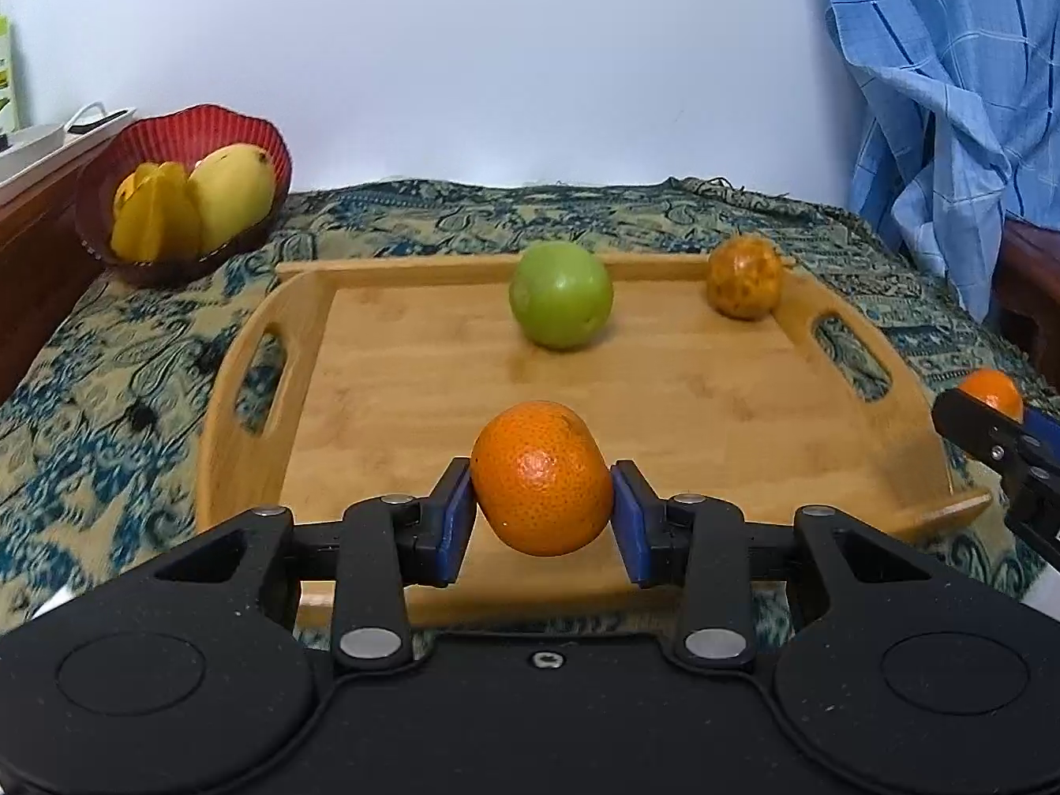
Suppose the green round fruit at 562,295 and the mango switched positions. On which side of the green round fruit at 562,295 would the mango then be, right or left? right
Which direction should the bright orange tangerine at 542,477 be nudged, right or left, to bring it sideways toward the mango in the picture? left
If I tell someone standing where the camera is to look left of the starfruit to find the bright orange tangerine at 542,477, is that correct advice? no
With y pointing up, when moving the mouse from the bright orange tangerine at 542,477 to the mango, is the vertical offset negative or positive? positive
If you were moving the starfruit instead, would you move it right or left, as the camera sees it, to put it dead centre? right
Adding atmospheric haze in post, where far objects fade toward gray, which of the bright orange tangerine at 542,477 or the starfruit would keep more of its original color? the bright orange tangerine
